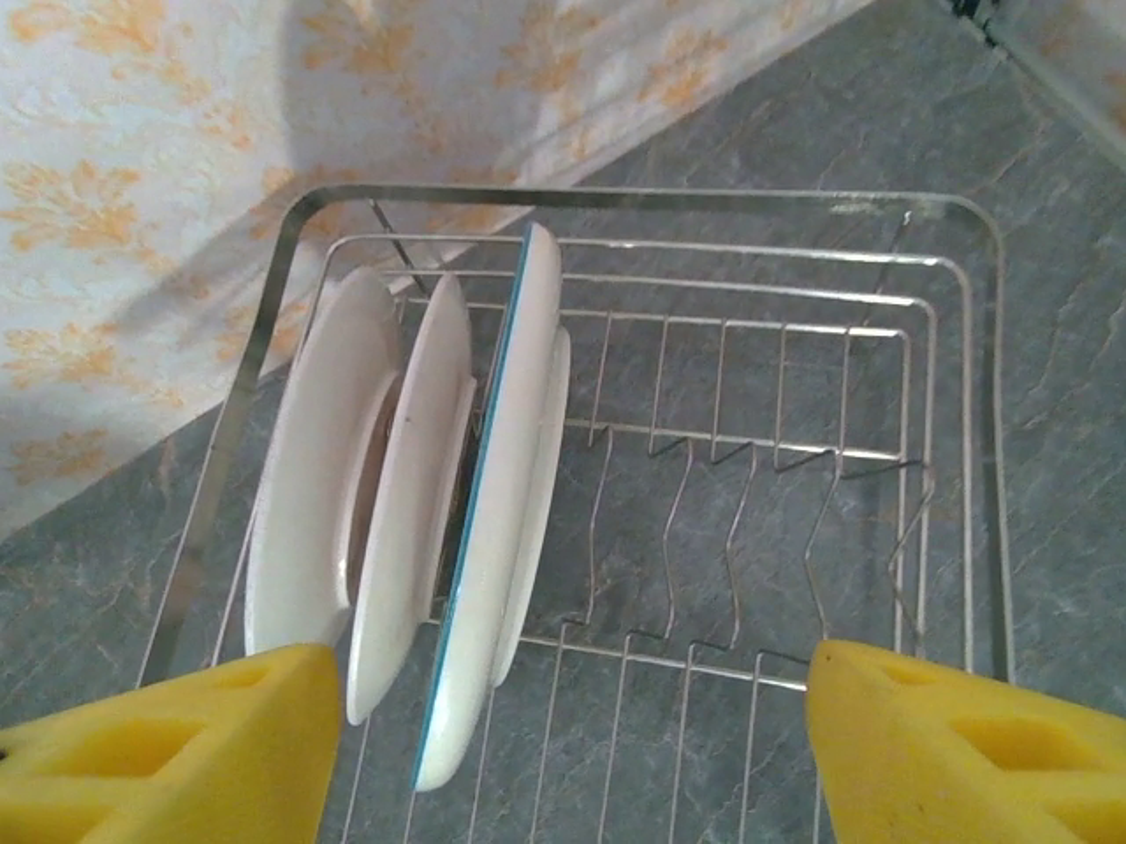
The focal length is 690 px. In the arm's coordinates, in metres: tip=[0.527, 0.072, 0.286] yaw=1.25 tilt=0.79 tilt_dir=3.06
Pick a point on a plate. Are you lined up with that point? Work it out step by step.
Plate: pixel (435, 403)
Where the gripper would land if it went straight down: (697, 644)
Gap right in the image: about -0.068 m
Gap up in the image: about 0.077 m
Image right, in the arm's axes = (cos(yaw), sin(yaw)) = (cos(1.25), sin(1.25)) = (0.315, 0.949)
Image up, in the arm's axes = (-sin(yaw), cos(yaw)) = (-0.949, 0.315)
Move = gap right * image right + gap up * image up = -0.068 * (0.315, 0.949) + 0.077 * (-0.949, 0.315) = (-0.094, -0.040) m
Target = tip + move = (0.527, 0.072) + (-0.094, -0.040) = (0.433, 0.032) m
Length of the move = sqrt((-0.094)^2 + (-0.040)^2) = 0.102 m
Lined up (within 0.02 m)? 0.102 >= 0.02, so no
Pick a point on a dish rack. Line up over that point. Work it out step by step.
Dish rack: pixel (780, 482)
Where the gripper would land if it went straight down: (697, 644)
Gap right in the image: about 0.047 m
Gap up in the image: about 0.079 m
Image right, in the arm's axes = (cos(yaw), sin(yaw)) = (cos(1.25), sin(1.25)) = (0.315, 0.949)
Image up, in the arm's axes = (-sin(yaw), cos(yaw)) = (-0.949, 0.315)
Move = gap right * image right + gap up * image up = 0.047 * (0.315, 0.949) + 0.079 * (-0.949, 0.315) = (-0.060, 0.069) m
Target = tip + move = (0.527, 0.072) + (-0.060, 0.069) = (0.467, 0.141) m
Length of the move = sqrt((-0.060)^2 + 0.069^2) = 0.091 m
Already lined up (within 0.02 m)? 0.091 >= 0.02, so no
